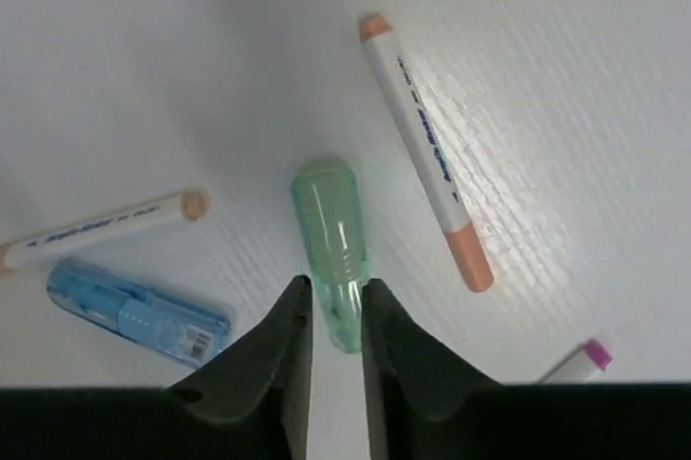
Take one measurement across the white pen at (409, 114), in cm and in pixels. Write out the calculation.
Physical size ≈ 12.4 cm
Edges: (369, 18), (483, 291)
Size in pixels = sqrt((483 - 369)^2 + (291 - 18)^2) = 296 px
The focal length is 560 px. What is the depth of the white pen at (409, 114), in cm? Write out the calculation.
Depth = focal length * physical size / size in pixels = 560 * 12.4 / 296 = 23.5 cm
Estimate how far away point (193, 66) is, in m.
0.232
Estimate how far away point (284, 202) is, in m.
0.245
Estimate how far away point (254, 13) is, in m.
0.226
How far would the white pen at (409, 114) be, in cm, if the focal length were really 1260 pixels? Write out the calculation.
Depth = focal length * physical size / size in pixels = 1260 * 12.4 / 296 = 52.8 cm
